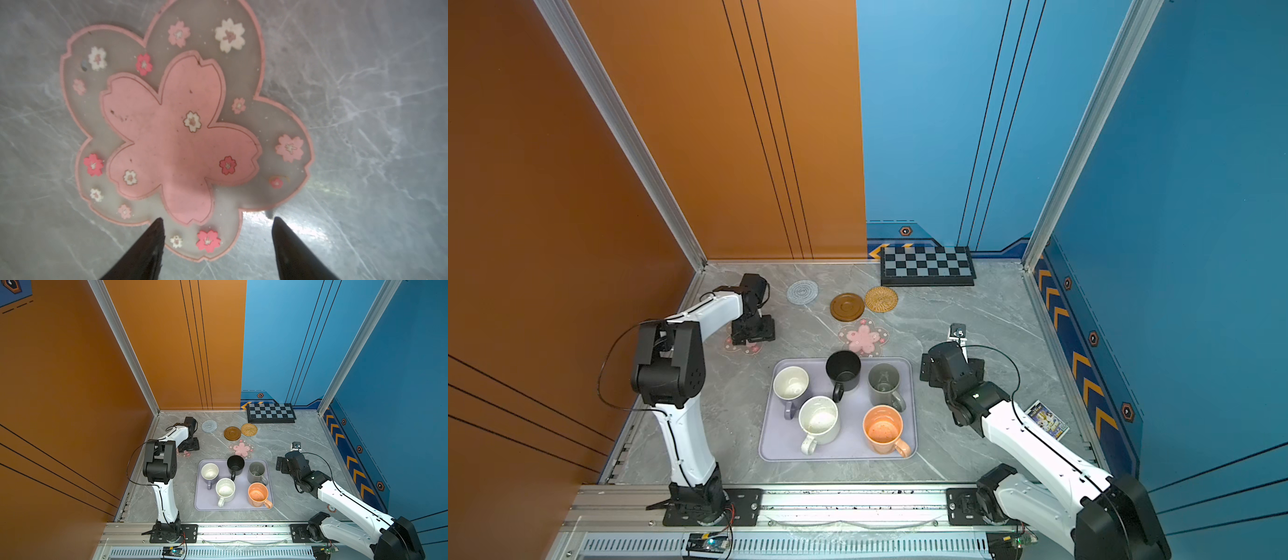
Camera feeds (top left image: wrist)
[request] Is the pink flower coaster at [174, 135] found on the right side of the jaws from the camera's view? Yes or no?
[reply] No
